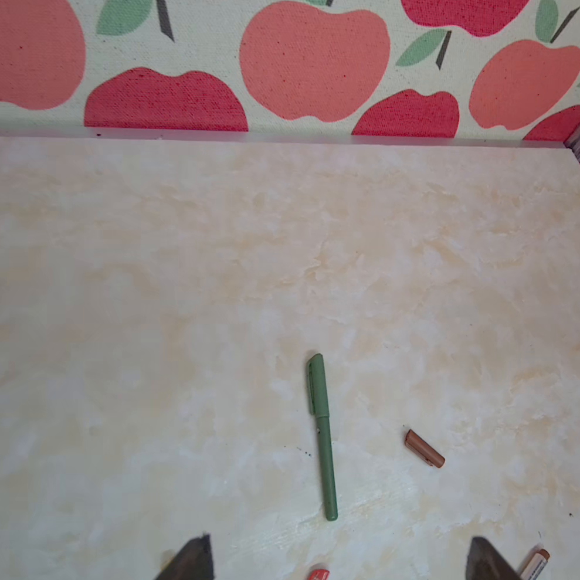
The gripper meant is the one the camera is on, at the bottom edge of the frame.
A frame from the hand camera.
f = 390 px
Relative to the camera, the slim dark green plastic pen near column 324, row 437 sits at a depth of 35.2 centimeters.
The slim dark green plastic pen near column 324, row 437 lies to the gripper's left.
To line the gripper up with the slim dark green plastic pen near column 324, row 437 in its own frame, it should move 1.4 centimeters left and 15.1 centimeters down.
